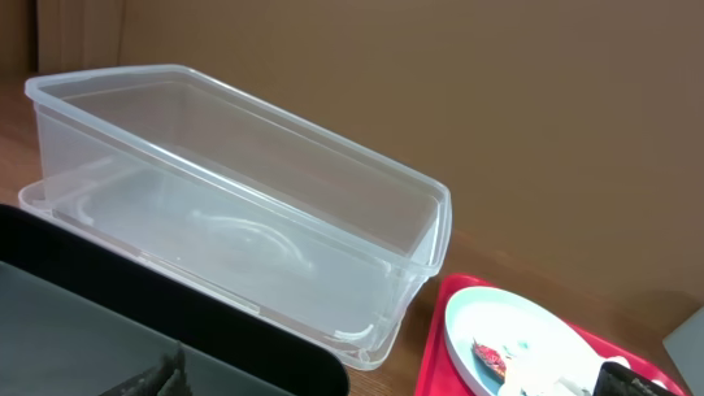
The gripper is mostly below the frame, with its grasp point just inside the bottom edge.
On which side, left or right, of the fingers is the plate @ [494, 317]?
right
Check whether the black tray @ [82, 316] sits less than 20 cm away from the jaw tips. Reply YES or NO.
NO
Can you tell how far the plate @ [494, 317] is from the camera, in cm? A rough figure will do.
around 45 cm
